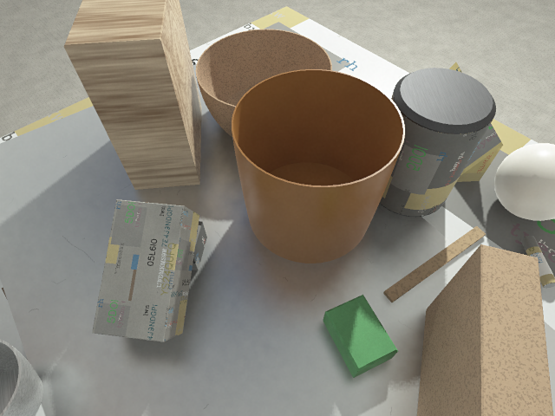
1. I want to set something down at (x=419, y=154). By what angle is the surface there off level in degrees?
90 deg
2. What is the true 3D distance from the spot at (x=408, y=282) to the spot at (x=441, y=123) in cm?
12.7 centimeters
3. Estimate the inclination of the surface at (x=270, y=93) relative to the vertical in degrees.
1 deg
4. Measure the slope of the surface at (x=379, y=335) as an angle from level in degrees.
0 deg
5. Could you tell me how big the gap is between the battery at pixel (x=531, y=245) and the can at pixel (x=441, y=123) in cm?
6.9 centimeters
